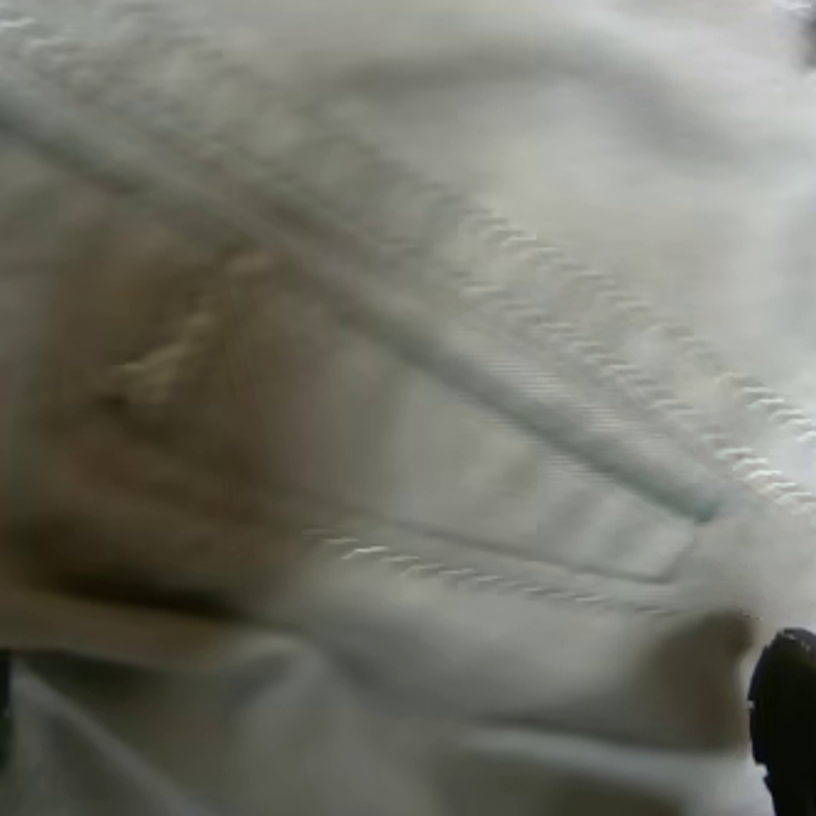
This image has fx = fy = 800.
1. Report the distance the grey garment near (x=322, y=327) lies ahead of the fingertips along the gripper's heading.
Roughly 1.1in.
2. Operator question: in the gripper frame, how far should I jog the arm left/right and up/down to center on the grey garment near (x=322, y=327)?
Left: 0.3in, up: 1.2in.
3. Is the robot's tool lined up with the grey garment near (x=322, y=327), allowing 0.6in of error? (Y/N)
N.
